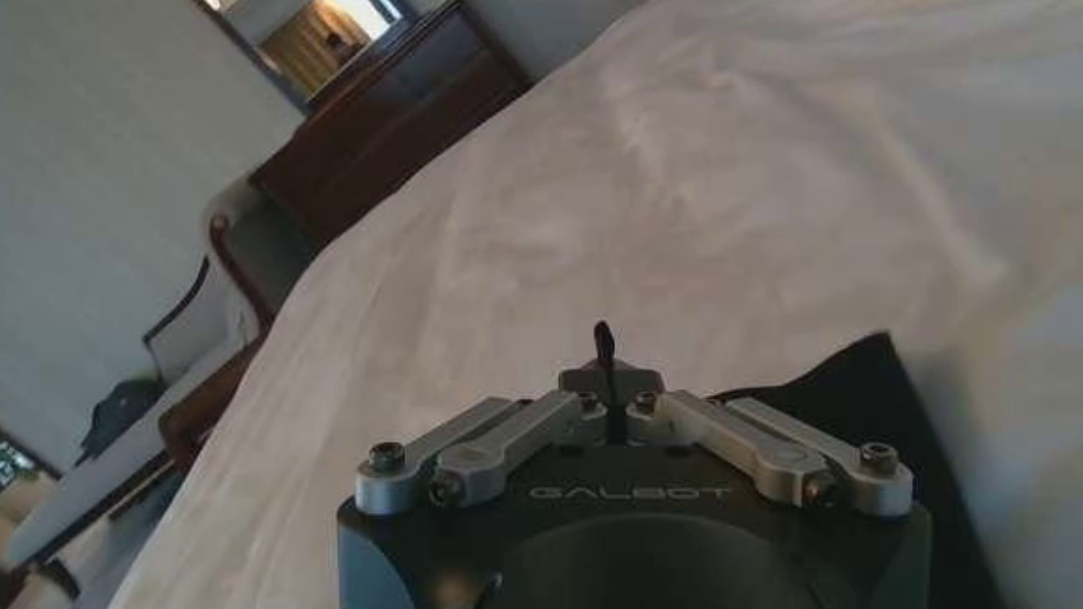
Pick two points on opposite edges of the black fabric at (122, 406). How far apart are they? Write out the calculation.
Physical span: about 44.0 cm
Edges: (81, 448), (148, 381)
Span in the image = sqrt((148 - 81)^2 + (448 - 381)^2) = 95 px
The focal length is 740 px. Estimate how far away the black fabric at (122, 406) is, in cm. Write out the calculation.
Depth = focal length * physical span / span in the image = 740 * 44.0 / 95 = 342.7 cm
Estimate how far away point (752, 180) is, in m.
0.50
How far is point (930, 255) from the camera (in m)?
0.34
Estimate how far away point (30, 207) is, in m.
3.40
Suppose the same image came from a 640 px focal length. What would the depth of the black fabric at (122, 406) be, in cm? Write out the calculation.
Depth = focal length * physical span / span in the image = 640 * 44.0 / 95 = 296.4 cm
